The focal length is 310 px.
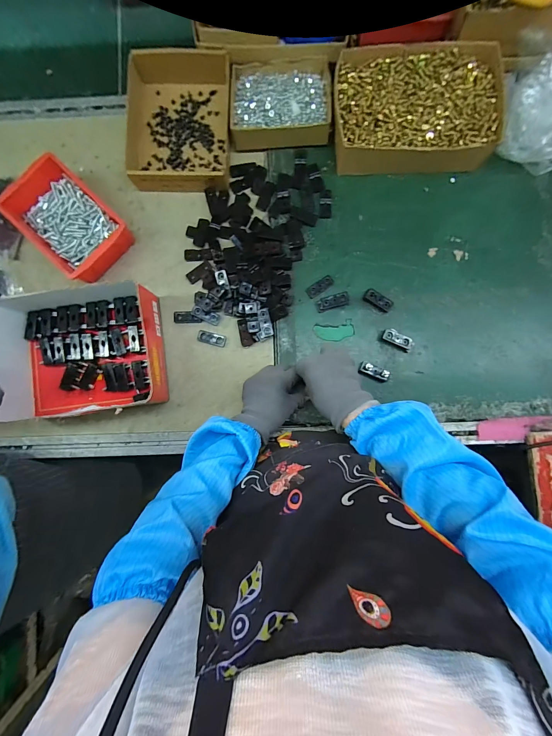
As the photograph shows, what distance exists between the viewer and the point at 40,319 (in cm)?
56.2

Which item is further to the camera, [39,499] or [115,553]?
[39,499]

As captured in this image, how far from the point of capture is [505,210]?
551mm

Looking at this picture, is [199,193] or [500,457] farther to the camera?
[500,457]

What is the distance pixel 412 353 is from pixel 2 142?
2.905ft

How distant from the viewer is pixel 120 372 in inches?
21.46

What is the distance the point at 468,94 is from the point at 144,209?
0.594m

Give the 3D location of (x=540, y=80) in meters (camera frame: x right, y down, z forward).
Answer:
(0.410, -0.445, 0.478)

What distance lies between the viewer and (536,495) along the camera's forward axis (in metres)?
0.531

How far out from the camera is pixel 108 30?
62.0 cm

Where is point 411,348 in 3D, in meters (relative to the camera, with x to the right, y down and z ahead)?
(0.238, -0.035, 0.543)

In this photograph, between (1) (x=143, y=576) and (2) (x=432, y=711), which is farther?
(1) (x=143, y=576)

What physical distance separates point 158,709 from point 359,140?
0.699 m

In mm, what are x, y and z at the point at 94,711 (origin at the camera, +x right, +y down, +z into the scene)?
(-108, 203, 183)

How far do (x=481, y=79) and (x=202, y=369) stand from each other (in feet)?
2.195

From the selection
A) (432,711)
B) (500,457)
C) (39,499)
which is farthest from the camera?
(500,457)

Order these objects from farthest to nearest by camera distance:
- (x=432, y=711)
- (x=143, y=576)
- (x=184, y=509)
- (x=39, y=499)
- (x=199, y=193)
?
(x=199, y=193)
(x=39, y=499)
(x=184, y=509)
(x=143, y=576)
(x=432, y=711)

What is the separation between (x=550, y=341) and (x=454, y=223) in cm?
27.1

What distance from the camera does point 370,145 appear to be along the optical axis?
51.1 centimetres

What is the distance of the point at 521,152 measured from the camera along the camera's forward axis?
0.512 metres

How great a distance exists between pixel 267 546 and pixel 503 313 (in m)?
0.576

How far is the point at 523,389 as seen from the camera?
539mm

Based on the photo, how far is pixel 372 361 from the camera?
1.800ft
